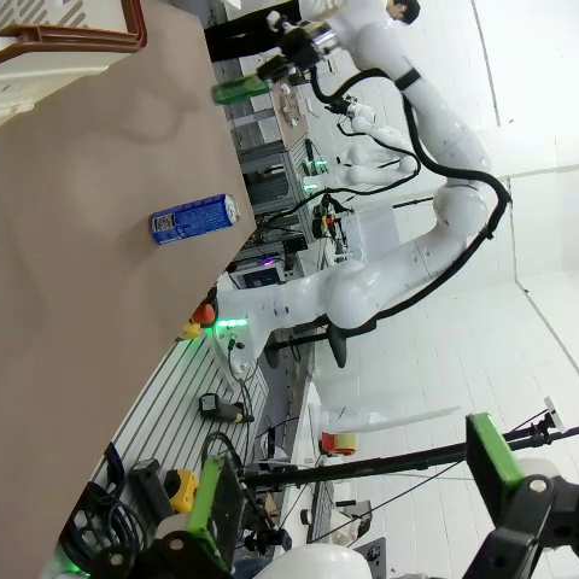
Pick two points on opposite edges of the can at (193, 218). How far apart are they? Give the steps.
True size: about 5.2 cm
Edges: (190, 203), (198, 235)
Apparent size = sqrt((198 - 190)^2 + (235 - 203)^2) = 33 px
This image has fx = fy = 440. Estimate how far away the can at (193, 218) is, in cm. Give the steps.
Distance = focal length * true size / apparent size = 440 * 5.2 / 33 = 69.3 cm
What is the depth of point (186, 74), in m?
0.93
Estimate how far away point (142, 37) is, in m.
0.27
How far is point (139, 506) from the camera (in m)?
0.61
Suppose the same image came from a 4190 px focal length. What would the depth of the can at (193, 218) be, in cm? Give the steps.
Distance = focal length * true size / apparent size = 4190 * 5.2 / 33 = 660.2 cm
